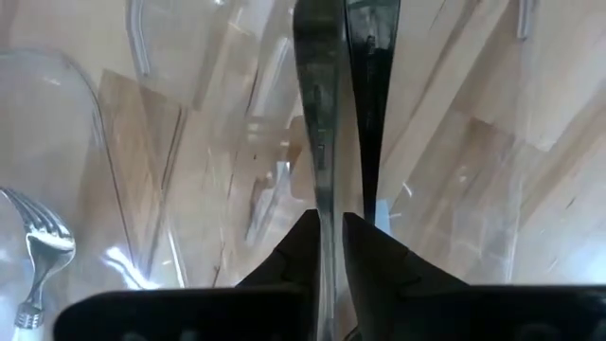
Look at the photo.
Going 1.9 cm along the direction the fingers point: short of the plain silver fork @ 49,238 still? yep
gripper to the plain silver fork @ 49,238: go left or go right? left
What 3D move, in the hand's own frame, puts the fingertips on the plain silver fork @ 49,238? left 13.8 cm, down 2.8 cm, forward 3.1 cm
